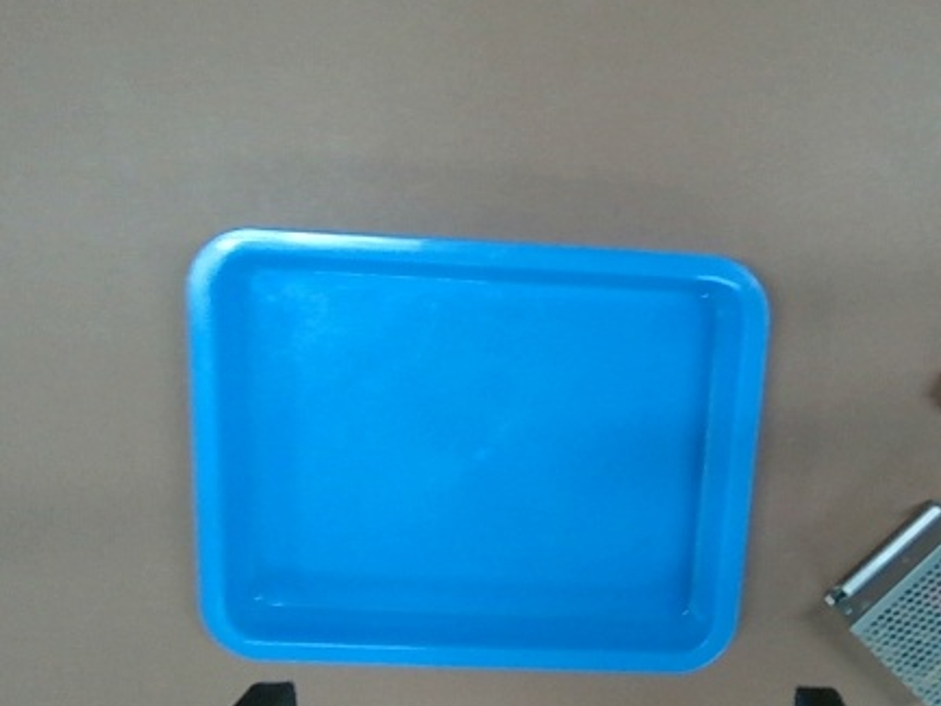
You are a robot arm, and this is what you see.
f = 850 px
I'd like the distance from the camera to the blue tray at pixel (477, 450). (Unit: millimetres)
531 millimetres
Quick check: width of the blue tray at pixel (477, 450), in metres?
0.334 metres
